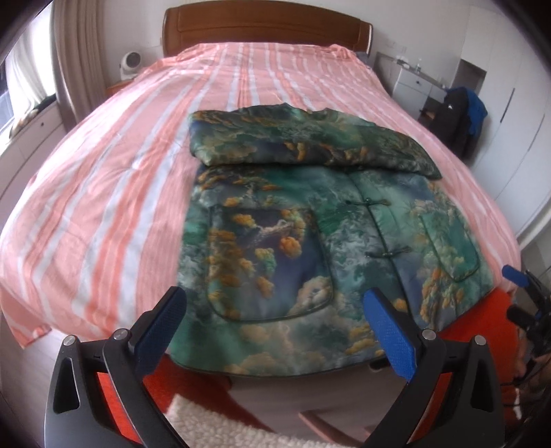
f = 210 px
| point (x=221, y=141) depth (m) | 0.336 |
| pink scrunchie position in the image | no pink scrunchie visible |
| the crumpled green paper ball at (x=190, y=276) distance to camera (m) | no crumpled green paper ball visible |
